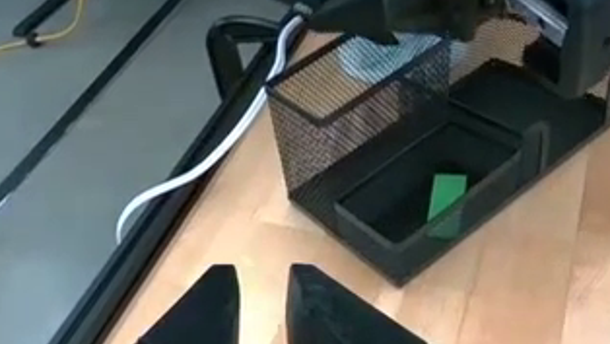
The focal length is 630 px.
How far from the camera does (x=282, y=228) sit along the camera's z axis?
1.385 feet

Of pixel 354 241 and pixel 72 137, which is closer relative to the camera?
pixel 354 241

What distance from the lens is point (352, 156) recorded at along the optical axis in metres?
0.430

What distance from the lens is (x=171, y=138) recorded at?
191.6 centimetres

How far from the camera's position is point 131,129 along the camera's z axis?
1995mm

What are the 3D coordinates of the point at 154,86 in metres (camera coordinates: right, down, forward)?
(-0.527, -0.298, 2.148)

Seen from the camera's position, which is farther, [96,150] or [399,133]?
[96,150]

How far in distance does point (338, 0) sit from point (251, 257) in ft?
0.570

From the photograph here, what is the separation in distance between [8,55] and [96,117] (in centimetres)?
76.2

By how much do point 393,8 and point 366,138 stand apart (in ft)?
0.386

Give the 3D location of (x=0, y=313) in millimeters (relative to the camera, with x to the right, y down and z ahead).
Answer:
(-770, 361, 1491)

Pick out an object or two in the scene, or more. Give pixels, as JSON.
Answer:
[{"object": "black mesh organizer", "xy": [432, 160]}]

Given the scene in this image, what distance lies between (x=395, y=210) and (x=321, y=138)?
64mm

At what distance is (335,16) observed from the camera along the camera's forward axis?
317 millimetres

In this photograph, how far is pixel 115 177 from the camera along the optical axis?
1819mm

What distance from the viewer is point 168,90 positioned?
2.124m

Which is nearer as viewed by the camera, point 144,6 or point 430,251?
point 430,251

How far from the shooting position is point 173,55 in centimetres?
228.4
